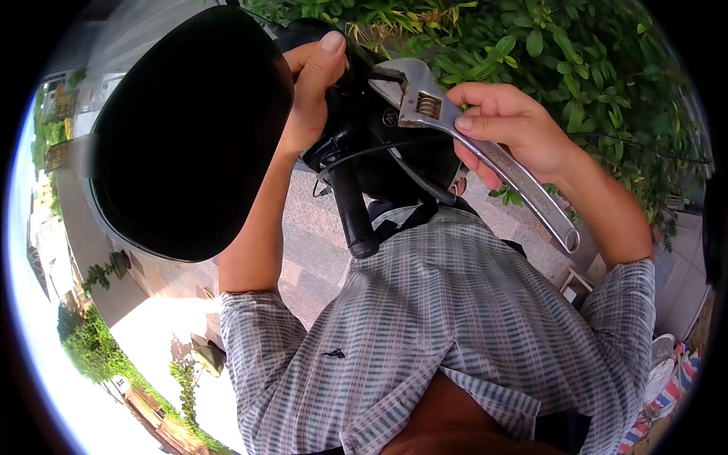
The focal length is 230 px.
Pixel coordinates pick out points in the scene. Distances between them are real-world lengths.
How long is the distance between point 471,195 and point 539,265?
0.83m

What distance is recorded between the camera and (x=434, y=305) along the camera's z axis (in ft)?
0.76

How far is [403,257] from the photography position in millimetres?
325

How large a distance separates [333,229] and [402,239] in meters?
1.21

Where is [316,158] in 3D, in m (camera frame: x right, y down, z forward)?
(-0.066, -0.096, 0.289)

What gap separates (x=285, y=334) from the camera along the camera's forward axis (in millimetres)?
260

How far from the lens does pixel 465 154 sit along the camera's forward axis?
199 millimetres

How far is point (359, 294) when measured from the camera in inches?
10.80

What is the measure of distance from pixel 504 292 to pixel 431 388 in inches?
5.49

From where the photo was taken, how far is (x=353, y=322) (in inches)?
9.37

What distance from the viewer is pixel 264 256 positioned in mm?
269

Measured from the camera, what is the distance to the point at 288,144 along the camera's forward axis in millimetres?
183

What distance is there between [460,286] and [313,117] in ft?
0.77

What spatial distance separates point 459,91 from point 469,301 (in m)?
0.21

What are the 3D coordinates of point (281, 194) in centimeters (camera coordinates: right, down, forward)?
(-9.5, -4.1, 24.6)

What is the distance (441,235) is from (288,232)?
1465 millimetres

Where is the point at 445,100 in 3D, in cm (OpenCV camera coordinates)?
(7.5, -12.5, 18.8)

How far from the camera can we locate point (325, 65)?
0.14m
